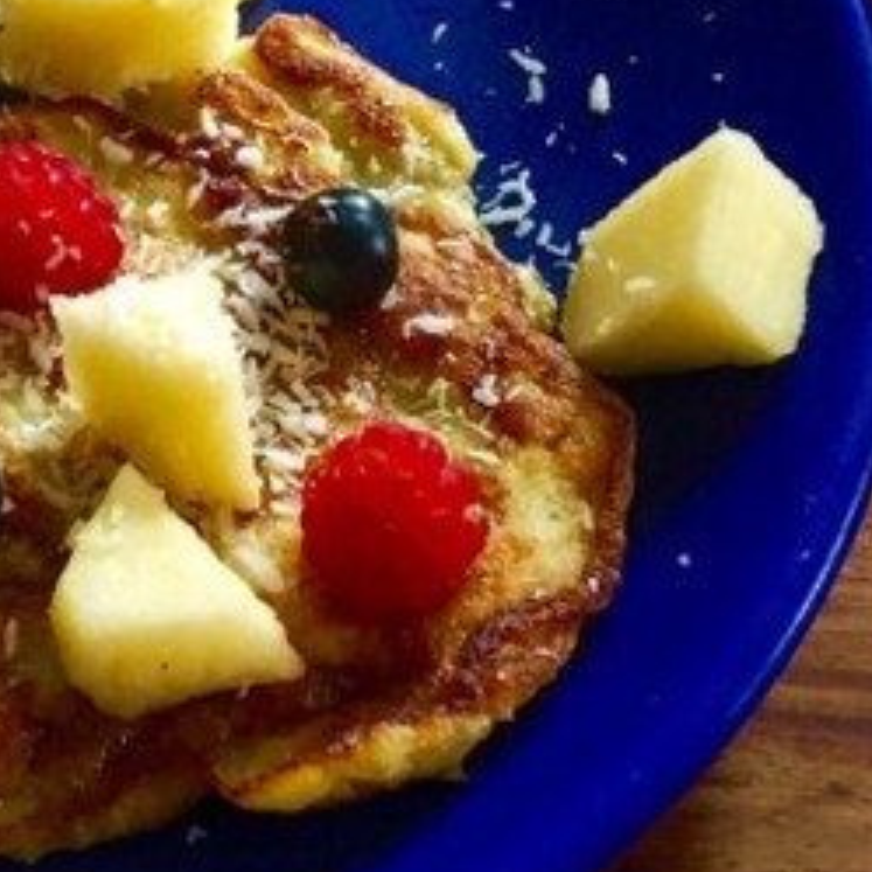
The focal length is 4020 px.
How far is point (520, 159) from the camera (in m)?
0.47
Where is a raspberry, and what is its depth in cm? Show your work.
Location: (390, 523)
Edges: (386, 421), (397, 621)
Apparent size = sqrt((397 - 386)^2 + (621 - 421)^2) = 200 px
Actual size ≈ 2.1 cm
Depth = focal length * actual size / apparent size = 4020 * 2.1 / 200 = 42.2 cm
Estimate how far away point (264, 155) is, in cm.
46.8
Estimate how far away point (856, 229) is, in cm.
44.9
